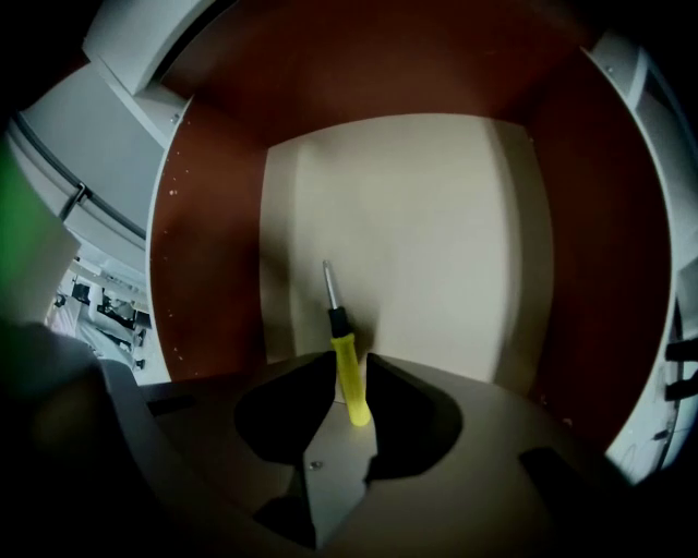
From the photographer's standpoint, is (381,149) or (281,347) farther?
(281,347)

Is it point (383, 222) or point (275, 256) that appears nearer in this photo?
point (383, 222)

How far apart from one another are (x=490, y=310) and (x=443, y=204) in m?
0.079

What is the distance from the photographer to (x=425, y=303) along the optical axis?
0.341 ft

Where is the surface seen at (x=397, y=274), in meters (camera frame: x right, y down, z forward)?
(0.032, -0.002, 0.109)

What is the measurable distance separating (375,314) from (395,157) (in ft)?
0.383

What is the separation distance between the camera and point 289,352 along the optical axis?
0.140m

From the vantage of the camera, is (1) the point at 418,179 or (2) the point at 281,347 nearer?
(1) the point at 418,179

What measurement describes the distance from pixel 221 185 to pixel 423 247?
0.532ft

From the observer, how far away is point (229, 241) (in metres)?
0.115

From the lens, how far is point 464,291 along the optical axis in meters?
0.096

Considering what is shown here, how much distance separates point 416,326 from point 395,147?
13.3cm

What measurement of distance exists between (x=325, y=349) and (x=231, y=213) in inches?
5.45

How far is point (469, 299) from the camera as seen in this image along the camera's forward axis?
9.5 cm

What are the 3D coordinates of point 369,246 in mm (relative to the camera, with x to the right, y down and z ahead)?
(14, -21, 113)

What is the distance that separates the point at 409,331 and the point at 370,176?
0.381 ft

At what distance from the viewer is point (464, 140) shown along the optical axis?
3.48 inches

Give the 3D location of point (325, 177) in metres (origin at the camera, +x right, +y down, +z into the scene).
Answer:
(-0.019, -0.081, 0.120)

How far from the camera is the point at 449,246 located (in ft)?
0.319

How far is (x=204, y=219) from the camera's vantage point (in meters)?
0.094

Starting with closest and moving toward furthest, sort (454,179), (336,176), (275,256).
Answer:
1. (454,179)
2. (336,176)
3. (275,256)

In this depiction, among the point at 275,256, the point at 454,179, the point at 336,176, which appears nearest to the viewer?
the point at 454,179

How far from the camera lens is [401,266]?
0.108m
